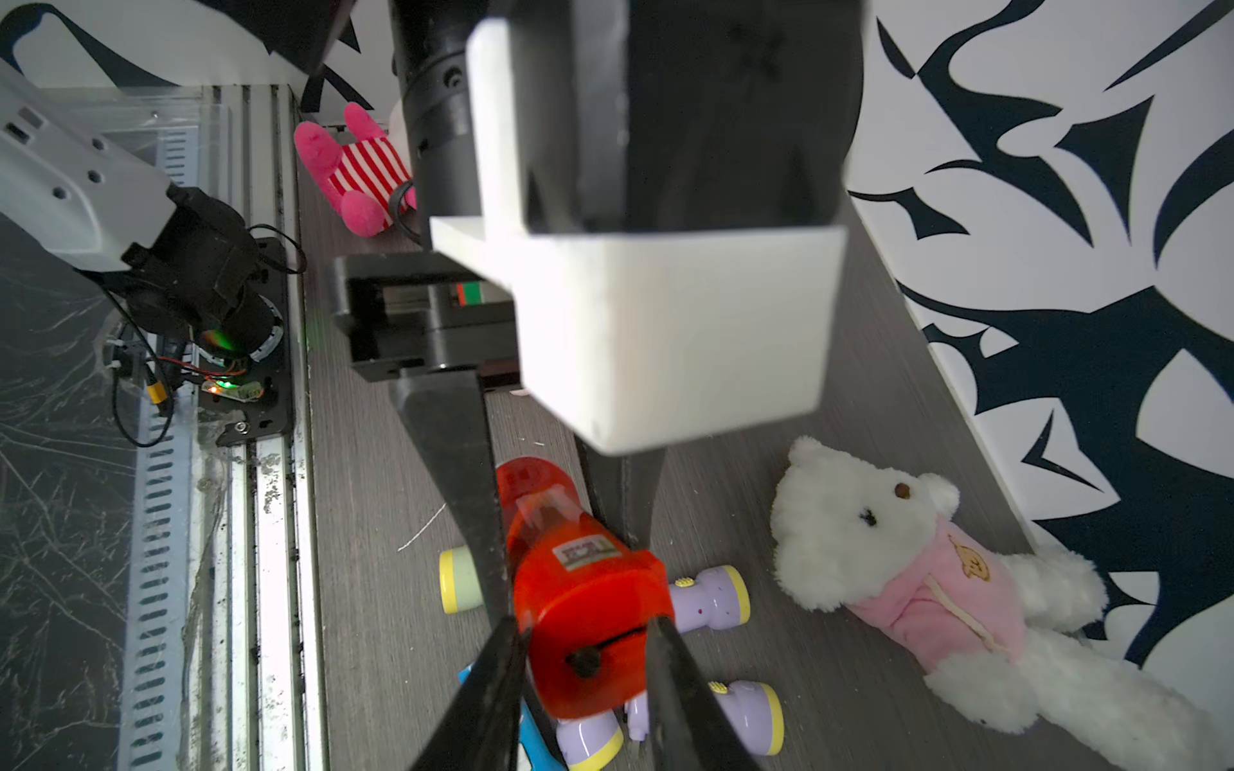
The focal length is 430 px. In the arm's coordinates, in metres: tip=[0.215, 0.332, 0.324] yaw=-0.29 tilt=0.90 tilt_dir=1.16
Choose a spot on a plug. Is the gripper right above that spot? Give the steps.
Plug: pixel (585, 660)
Where the gripper would land: (593, 633)
Offset right in the image ≈ -0.002 m
Offset up in the image ≈ -0.005 m
Image right, in the arm's axes = (cos(yaw), sin(yaw)) = (cos(-0.29), sin(-0.29)) = (0.958, -0.286)
Image up, in the arm's axes = (-sin(yaw), cos(yaw)) = (0.286, 0.958)
Move = offset right * image right + offset up * image up = -0.002 * (0.958, -0.286) + (-0.005) * (0.286, 0.958) = (-0.003, -0.004) m
Goal = tip + move = (0.215, 0.332) + (-0.003, -0.004) = (0.212, 0.328) m
Length of the move = sqrt((-0.003)^2 + (-0.004)^2) = 0.005 m
Lined up (within 0.02 m)? 0.005 < 0.02, so yes
